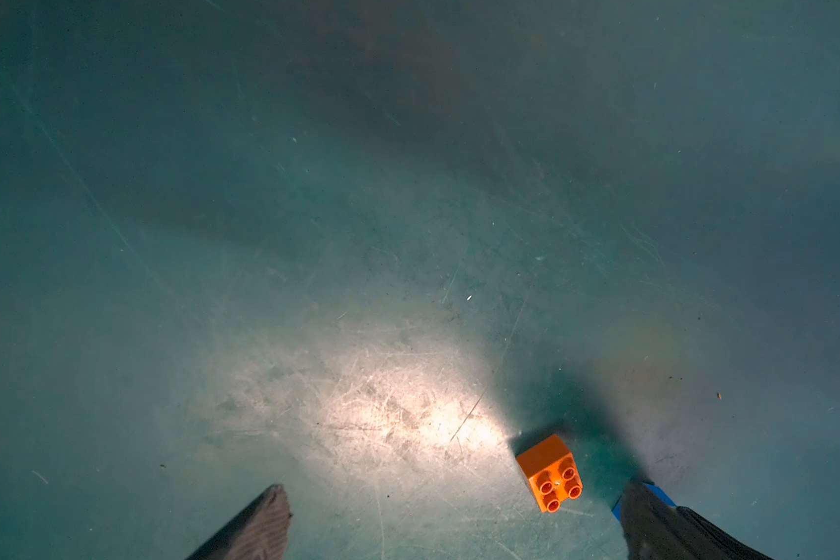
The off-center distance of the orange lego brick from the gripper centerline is 0.06 meters to the right.
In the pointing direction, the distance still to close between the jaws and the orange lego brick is 0.08 meters.
